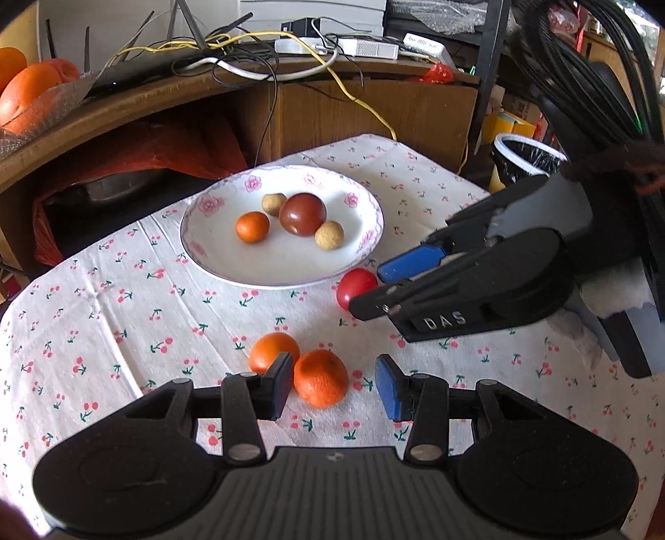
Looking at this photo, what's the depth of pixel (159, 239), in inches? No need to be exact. Its depth is about 10 inches.
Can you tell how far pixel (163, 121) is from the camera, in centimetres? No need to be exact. About 35 centimetres.
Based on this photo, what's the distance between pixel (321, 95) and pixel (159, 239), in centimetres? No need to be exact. About 28 centimetres apart.
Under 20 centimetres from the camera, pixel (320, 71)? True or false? False.
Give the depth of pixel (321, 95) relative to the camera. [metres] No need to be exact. About 0.36 metres from the camera.
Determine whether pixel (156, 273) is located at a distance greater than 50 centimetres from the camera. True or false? False.
